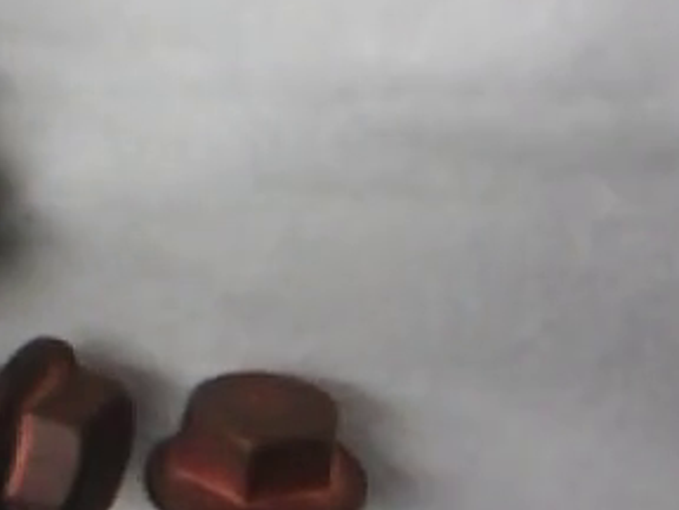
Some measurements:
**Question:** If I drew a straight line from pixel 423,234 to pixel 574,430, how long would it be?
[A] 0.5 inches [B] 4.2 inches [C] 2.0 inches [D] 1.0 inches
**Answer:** D

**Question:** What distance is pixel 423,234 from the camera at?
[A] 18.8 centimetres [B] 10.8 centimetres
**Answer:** B

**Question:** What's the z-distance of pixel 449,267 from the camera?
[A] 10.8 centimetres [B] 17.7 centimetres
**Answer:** A

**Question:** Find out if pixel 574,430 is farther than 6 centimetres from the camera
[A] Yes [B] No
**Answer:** A

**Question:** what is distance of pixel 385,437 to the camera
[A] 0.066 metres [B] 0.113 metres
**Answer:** B

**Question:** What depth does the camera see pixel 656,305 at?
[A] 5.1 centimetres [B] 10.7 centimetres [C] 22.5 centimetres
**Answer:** B

